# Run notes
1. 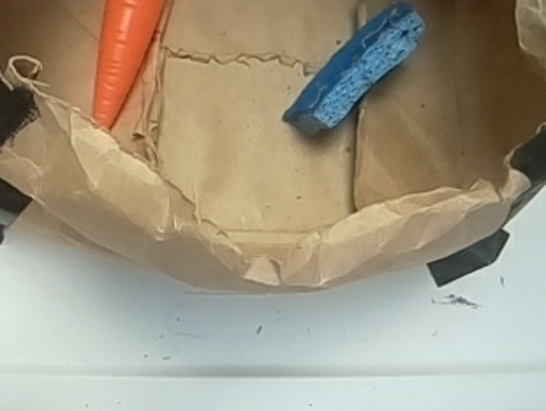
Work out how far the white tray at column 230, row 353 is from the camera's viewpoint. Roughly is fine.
11 inches, roughly.
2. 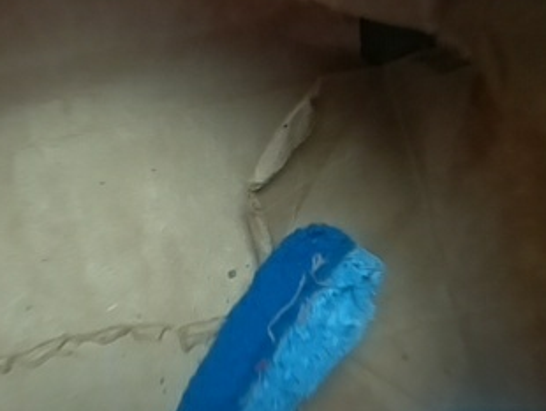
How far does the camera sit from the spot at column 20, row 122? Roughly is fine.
I'd say 7 inches.
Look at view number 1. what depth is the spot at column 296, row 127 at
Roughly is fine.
Depth: 12 inches.
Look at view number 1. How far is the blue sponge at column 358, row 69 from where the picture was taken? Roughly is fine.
Looks like 11 inches.
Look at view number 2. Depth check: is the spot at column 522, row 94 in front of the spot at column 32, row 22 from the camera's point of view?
yep
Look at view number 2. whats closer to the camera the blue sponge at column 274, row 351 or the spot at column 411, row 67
The nearer one is the blue sponge at column 274, row 351.
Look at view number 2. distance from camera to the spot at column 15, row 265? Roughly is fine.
I'd say 6 inches.
